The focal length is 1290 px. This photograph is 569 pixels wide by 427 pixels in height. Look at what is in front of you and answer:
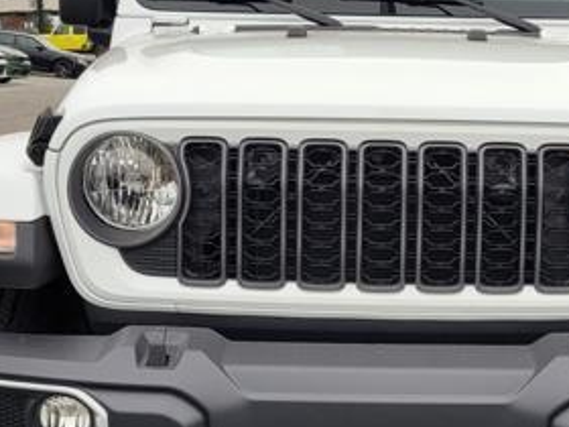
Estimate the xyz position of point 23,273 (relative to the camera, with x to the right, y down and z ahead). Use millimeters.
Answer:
(-501, 116, 2540)

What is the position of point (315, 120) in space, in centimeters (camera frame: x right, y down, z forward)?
(6, -18, 248)

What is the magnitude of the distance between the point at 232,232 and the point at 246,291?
0.12 m

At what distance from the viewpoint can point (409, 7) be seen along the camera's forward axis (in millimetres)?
3733

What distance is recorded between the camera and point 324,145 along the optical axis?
2488 millimetres

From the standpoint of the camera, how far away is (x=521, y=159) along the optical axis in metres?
2.45

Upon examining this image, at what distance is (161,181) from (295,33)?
37.3 inches

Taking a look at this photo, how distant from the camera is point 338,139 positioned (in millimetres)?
2480

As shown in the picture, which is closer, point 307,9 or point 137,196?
point 137,196

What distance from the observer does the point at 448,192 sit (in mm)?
2477

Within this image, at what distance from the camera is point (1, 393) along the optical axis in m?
2.43

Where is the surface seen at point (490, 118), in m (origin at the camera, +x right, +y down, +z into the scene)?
(0.39, -0.18, 2.44)

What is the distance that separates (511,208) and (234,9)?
1.55 metres

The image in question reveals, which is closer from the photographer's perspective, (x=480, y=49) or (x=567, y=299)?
(x=567, y=299)

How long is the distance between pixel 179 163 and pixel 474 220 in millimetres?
578

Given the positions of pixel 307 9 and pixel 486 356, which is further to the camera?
pixel 307 9

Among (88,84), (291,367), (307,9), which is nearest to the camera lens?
(291,367)

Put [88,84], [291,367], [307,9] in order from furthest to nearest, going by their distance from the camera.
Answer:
1. [307,9]
2. [88,84]
3. [291,367]

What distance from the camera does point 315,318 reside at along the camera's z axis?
8.24 ft

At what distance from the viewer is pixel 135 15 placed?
390 cm

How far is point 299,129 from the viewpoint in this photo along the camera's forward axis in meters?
2.49

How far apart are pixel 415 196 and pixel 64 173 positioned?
0.68 m

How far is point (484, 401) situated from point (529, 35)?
5.22 ft
